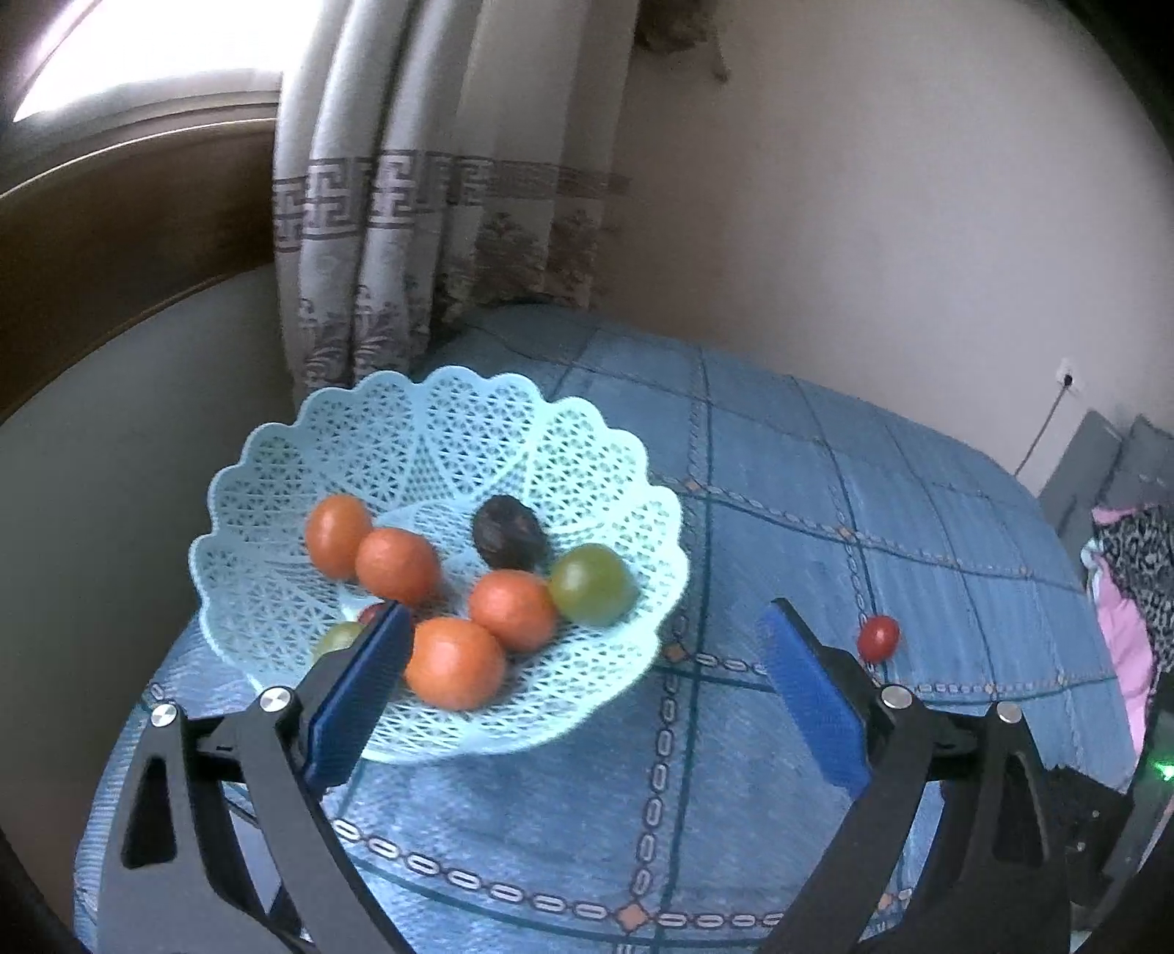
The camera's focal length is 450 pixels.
<question>Tapping the red tomato near <878, 641> on its right side as the camera sees it: will that move the red tomato near <878, 641> away from the green fruit near <593, 588>?</question>
<answer>no</answer>
<question>In the camera image, which way should you not move to go from the red tomato near <878, 641> toward the green fruit near <593, 588>, right or left?</question>
<answer>right</answer>
